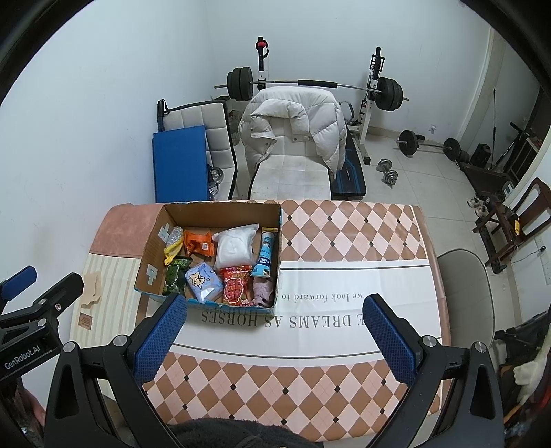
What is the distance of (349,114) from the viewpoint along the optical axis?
1.80 metres

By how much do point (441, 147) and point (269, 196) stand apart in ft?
8.24

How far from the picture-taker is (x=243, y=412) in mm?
350

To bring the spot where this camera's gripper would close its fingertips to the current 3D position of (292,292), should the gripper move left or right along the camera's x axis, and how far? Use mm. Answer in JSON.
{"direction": "right", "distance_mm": 49}

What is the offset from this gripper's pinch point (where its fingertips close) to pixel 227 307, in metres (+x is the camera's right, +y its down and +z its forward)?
(-0.090, 0.109, 0.268)

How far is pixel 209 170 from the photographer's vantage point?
1159 mm

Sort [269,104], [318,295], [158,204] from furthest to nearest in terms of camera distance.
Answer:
[269,104] > [158,204] > [318,295]

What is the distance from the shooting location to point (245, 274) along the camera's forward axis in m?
0.49

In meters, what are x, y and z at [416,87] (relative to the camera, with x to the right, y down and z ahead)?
(1.509, -1.531, 1.417)

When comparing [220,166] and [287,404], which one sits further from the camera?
[220,166]

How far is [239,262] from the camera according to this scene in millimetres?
497

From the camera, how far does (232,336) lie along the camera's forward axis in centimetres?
44.9

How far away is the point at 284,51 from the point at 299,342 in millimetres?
2111

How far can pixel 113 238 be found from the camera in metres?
0.61

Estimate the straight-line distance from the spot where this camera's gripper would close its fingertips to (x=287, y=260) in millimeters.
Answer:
419

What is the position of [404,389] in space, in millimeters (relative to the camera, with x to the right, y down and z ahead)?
(326, 383, 340)

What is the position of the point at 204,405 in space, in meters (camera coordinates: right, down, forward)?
(-0.157, 0.397, 0.356)

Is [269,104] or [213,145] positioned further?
[213,145]

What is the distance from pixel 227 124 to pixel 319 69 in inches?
50.72

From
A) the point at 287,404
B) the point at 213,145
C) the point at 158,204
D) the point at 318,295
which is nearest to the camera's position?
the point at 287,404

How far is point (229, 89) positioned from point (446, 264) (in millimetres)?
1761

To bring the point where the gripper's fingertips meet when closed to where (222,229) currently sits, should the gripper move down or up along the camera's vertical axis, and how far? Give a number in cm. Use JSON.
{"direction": "up", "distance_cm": 5.0}

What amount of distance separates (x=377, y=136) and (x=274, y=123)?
1.62 metres

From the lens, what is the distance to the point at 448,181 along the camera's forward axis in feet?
5.48

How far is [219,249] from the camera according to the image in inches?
19.97

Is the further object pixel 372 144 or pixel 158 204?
pixel 372 144

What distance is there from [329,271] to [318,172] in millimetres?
751
